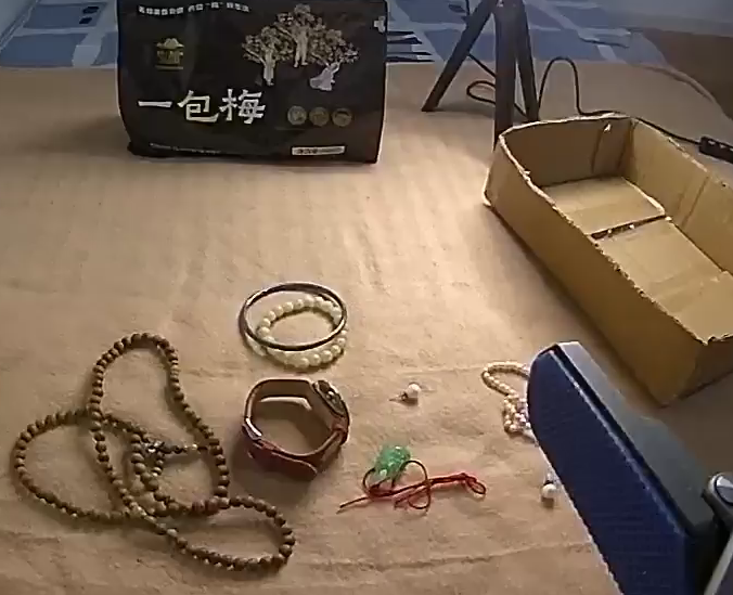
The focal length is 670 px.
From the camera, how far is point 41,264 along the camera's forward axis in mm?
439

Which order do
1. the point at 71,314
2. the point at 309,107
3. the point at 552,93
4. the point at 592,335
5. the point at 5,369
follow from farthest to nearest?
the point at 552,93
the point at 309,107
the point at 592,335
the point at 71,314
the point at 5,369

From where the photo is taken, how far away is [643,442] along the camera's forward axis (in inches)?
3.54

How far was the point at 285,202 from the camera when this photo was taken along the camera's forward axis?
531mm

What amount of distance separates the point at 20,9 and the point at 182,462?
0.840 m

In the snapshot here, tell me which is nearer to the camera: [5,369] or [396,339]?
[5,369]

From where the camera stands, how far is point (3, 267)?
1.414ft

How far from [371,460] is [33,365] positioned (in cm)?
20.9

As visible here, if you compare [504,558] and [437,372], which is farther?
[437,372]

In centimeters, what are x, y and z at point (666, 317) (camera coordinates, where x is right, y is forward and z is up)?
(17.9, 37.3, -1.9)

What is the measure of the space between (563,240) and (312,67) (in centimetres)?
25.1

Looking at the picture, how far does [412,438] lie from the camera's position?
1.240 ft

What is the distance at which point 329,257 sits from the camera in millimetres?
486

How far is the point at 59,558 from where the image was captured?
0.292 m

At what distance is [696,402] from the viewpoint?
0.409 m

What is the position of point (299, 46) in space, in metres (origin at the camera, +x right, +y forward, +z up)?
(-0.052, 0.522, 0.206)

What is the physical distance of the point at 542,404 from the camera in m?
0.115

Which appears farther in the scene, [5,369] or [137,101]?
[137,101]

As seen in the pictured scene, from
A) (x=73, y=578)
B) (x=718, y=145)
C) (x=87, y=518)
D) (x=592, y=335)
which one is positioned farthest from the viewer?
(x=718, y=145)

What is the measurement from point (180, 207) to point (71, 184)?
0.334ft

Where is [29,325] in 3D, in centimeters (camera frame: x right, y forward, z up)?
(-21.5, 39.7, -2.5)

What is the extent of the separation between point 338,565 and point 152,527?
0.094 m

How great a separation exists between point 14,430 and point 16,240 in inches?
7.03
